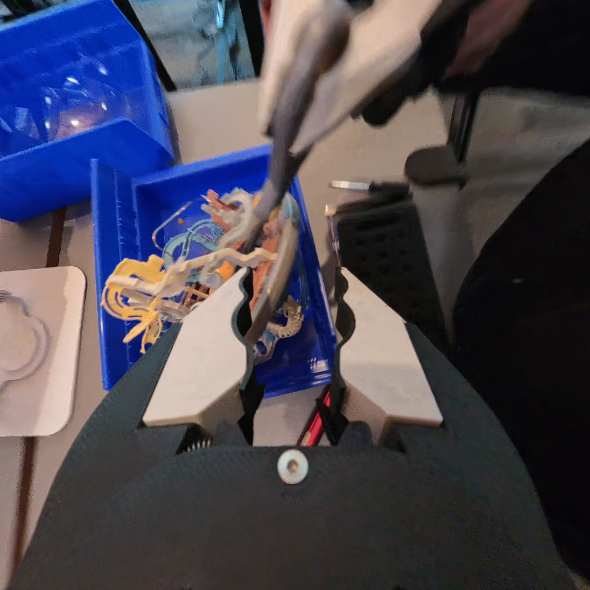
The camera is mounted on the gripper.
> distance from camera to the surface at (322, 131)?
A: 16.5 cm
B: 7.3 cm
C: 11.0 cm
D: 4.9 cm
C
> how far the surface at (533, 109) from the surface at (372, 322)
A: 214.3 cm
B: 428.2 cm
A
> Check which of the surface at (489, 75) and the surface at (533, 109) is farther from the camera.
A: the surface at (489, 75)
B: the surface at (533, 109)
B
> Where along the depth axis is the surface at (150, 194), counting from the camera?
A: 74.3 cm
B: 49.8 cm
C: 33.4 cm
C
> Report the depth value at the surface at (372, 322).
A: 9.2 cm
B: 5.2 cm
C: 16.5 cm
A
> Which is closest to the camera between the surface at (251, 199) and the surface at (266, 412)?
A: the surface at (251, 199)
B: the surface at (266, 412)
A
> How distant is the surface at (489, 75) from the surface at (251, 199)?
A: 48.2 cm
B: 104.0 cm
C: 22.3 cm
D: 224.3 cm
C
